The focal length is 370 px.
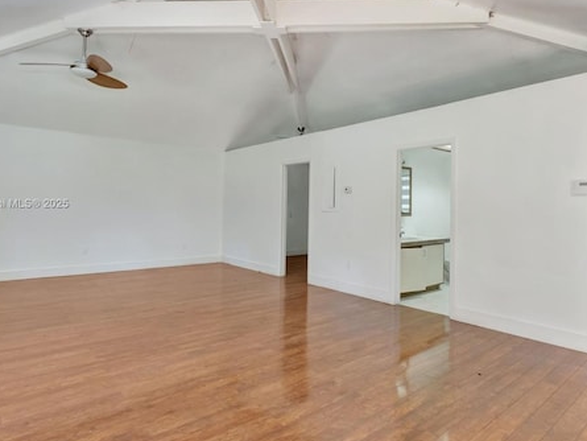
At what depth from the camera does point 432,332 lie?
3791 millimetres

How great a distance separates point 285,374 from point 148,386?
97 cm

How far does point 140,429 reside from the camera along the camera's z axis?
7.35ft

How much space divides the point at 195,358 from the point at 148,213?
5.32 meters

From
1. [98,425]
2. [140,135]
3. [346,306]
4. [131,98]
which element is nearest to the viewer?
[98,425]

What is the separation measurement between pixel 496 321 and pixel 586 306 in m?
0.85

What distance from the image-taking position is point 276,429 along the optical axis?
2.18 meters

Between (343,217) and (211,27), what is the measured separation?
122 inches

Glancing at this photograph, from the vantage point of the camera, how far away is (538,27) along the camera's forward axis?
3326 millimetres

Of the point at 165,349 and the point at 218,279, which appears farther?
the point at 218,279

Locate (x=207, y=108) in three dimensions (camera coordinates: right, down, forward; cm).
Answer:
(-155, -205, 688)

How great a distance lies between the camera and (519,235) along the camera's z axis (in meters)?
3.64

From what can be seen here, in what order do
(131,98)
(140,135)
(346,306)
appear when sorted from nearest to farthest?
(346,306) < (131,98) < (140,135)

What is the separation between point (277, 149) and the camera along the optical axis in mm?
6983

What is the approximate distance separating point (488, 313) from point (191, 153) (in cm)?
670

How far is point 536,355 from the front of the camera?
10.3 feet

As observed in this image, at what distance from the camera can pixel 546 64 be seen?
398cm

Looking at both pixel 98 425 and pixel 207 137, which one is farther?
pixel 207 137

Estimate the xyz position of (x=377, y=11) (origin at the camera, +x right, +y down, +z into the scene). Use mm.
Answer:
(861, -2123, 3632)

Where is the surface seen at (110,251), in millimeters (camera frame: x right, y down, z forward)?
(-3516, 579, 7557)

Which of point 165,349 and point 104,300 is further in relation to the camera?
point 104,300

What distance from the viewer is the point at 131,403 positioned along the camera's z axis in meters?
2.54

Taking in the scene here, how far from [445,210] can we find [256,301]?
172 inches
